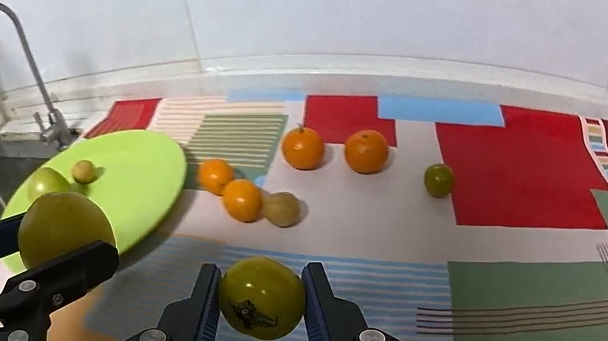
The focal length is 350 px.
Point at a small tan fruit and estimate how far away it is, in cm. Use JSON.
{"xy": [279, 208], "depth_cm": 26.3}
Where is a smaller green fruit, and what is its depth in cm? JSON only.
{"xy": [438, 177], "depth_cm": 26.4}
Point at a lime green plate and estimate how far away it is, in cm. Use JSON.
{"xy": [142, 167], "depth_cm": 35.5}
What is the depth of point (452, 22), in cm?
32.5
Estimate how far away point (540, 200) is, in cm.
24.3
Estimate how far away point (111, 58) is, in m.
0.478
